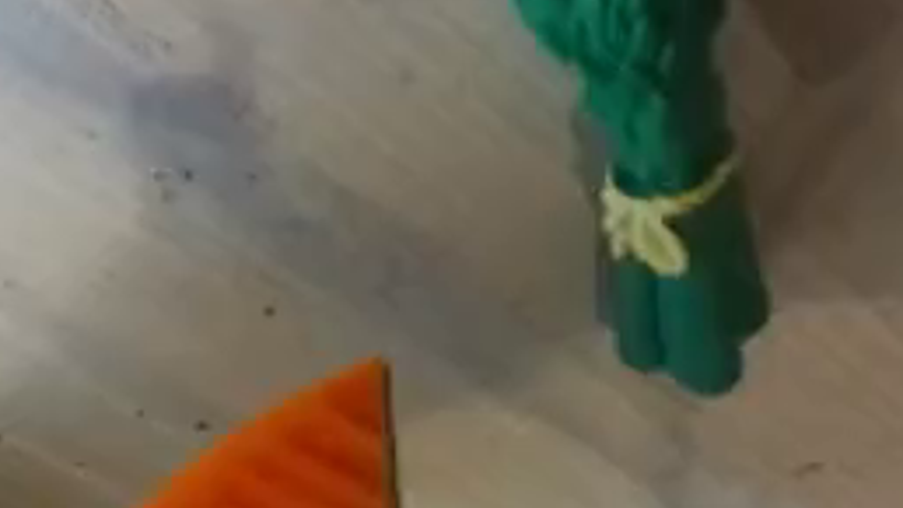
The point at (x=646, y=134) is 2.0 centimetres above the table.
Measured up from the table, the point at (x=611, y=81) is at 2.0 centimetres.
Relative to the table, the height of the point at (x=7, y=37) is 0.0 centimetres.
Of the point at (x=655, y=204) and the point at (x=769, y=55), the point at (x=655, y=204) is higher.
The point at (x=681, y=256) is 2.2 centimetres above the table.
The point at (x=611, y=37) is 2.1 centimetres above the table.
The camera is 21.3 centimetres above the table.
